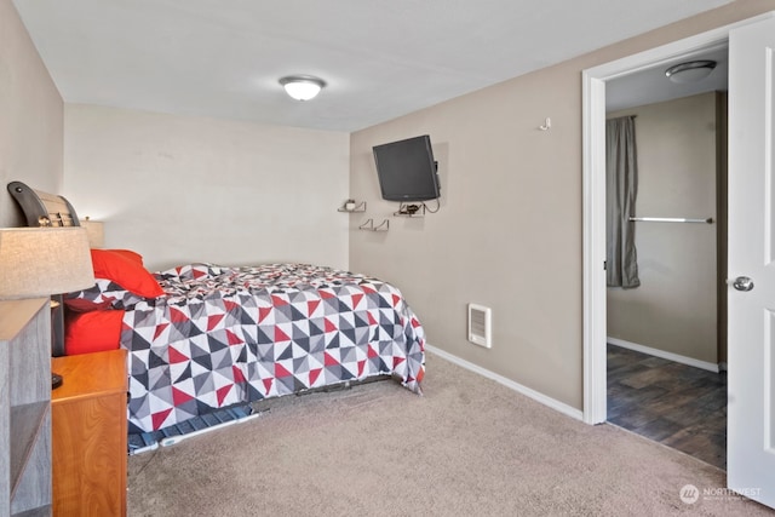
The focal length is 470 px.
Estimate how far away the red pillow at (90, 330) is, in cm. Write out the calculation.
Edge pixels: (65, 332), (121, 332)
Actual size ≈ 28.8 cm
Size in the image = 121 − 65 = 56 px
Distance = focal length × actual size ÷ size in the image = 470 × 28.8 ÷ 56 = 241.7 cm
